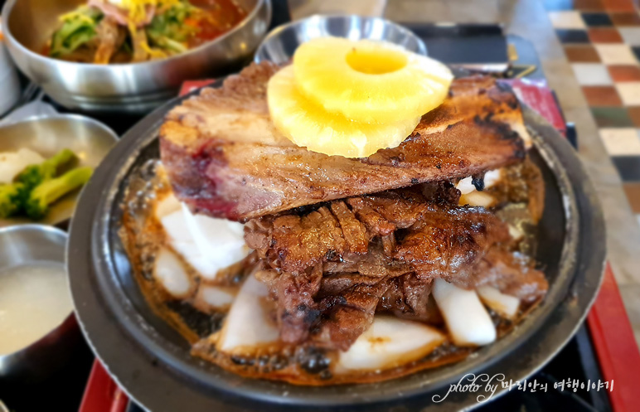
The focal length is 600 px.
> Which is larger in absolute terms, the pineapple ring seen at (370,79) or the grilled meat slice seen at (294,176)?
The grilled meat slice
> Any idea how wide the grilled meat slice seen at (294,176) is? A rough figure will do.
7 centimeters
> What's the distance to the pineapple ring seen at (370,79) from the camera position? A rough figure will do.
27 centimeters
